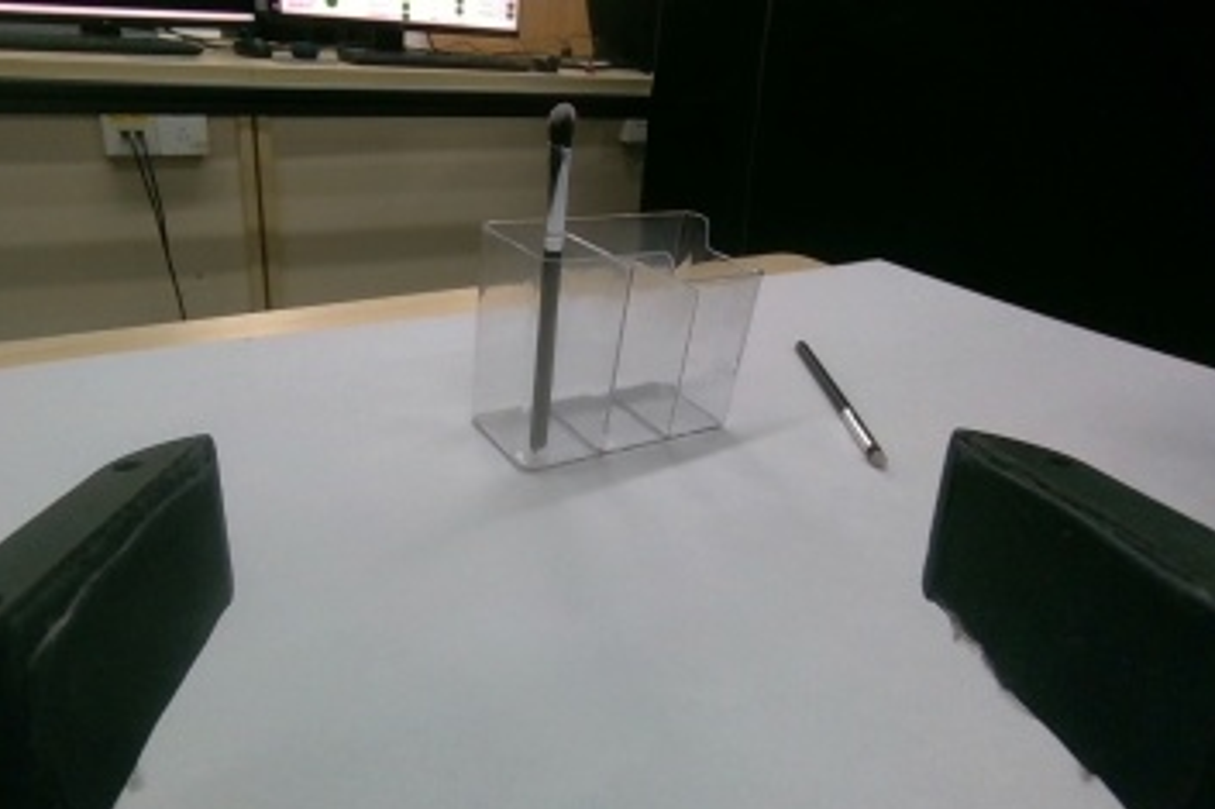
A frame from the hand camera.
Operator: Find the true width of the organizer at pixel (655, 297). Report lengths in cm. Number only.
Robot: 13
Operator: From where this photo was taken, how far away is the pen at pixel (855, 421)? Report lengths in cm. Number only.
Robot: 41
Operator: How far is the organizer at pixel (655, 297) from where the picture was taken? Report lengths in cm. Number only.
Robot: 33
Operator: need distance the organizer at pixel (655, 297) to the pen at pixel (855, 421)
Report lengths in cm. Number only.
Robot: 16
